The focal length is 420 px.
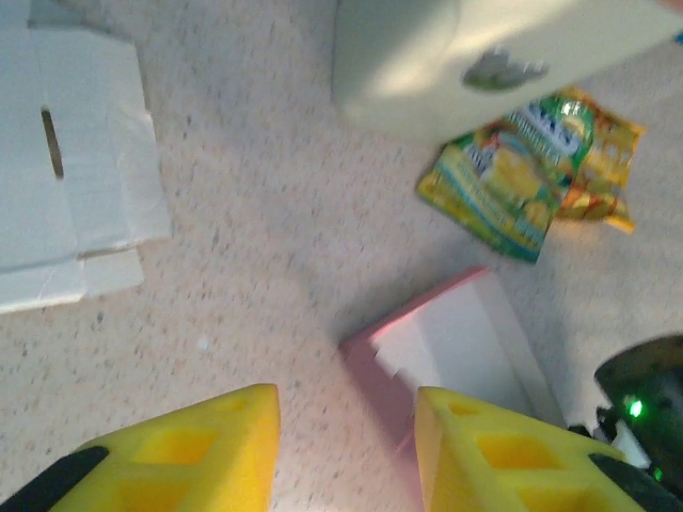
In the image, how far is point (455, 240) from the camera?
371mm

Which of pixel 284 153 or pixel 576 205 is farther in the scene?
pixel 576 205

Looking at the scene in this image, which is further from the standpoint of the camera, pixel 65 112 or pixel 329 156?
pixel 329 156

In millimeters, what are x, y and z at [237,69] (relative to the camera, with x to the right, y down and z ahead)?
(-76, -136, 303)

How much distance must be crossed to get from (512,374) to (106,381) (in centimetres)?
33.2

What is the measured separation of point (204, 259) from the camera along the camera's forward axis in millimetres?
280

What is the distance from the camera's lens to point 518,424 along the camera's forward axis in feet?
0.235

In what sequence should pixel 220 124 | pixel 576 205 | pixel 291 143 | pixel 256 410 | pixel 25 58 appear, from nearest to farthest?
pixel 256 410, pixel 25 58, pixel 220 124, pixel 291 143, pixel 576 205

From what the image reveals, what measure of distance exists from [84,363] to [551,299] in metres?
0.402

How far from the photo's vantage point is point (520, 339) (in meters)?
0.392

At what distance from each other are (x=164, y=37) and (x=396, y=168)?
0.646ft

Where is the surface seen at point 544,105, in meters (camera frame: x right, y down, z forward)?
(0.192, -0.142, 0.390)

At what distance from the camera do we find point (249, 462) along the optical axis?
0.070m

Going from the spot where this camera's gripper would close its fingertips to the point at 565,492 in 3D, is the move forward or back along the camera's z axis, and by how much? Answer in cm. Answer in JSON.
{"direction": "back", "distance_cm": 3.6}

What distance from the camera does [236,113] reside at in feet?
0.982

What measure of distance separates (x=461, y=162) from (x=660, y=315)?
34.4cm

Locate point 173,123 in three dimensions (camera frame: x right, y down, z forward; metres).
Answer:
(-0.114, -0.090, 0.280)

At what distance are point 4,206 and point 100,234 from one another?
0.047m

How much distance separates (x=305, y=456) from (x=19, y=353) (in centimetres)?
19.1

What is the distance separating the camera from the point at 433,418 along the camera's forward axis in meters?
0.077

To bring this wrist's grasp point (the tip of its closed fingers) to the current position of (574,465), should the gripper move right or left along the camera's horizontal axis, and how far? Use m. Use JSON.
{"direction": "right", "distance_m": 0.032}

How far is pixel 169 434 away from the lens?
7.0 centimetres

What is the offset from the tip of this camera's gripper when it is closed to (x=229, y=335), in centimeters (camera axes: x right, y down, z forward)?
(-7.7, 2.0, 19.0)

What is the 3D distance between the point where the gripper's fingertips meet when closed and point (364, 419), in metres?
0.243

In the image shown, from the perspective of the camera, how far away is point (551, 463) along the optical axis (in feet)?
0.204

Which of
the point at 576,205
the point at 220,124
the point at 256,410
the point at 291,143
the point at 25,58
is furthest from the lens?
the point at 576,205

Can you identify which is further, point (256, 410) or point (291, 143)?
point (291, 143)
